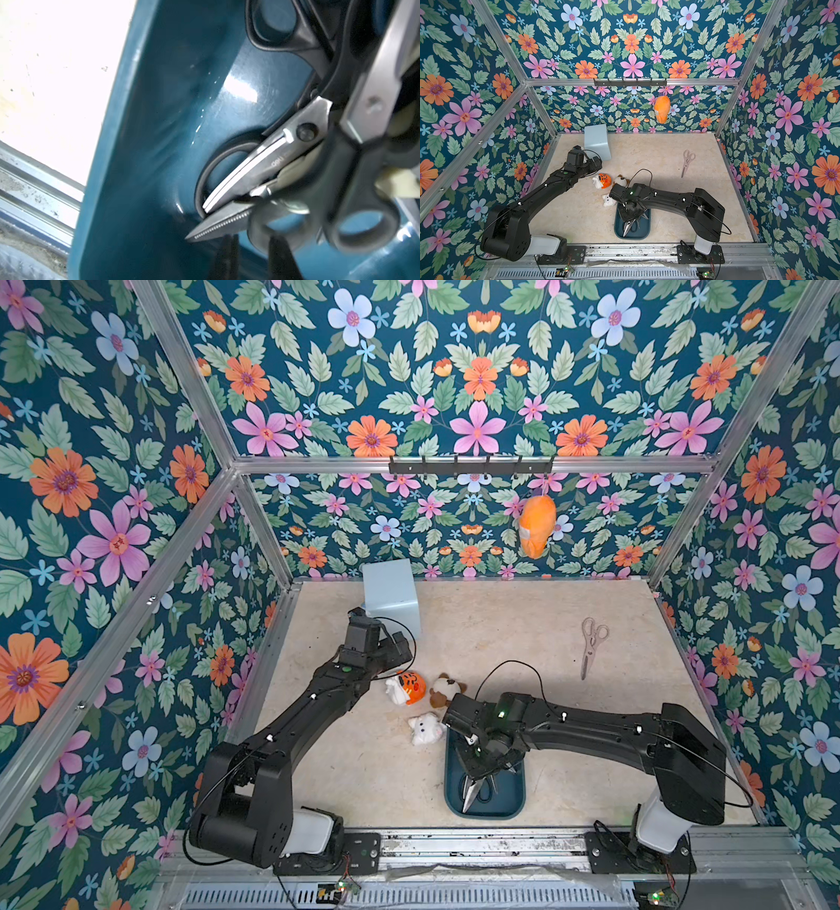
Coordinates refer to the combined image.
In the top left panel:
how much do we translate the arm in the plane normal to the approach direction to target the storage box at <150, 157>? Left by 4.1cm / up by 1.9cm
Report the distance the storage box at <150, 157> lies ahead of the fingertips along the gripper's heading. 2.8cm
